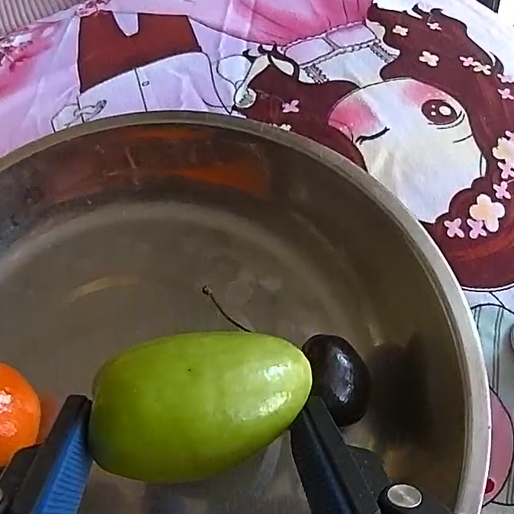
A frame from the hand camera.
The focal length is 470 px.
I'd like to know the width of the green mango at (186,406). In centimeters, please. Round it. About 4 centimeters across.
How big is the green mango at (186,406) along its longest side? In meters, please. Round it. I'd put the green mango at (186,406) at 0.05 meters.
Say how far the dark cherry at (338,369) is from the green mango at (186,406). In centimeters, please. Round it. Looks like 6 centimeters.
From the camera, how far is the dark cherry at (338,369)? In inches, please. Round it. That's 5 inches.
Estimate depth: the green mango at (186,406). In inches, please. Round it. It's about 4 inches away.
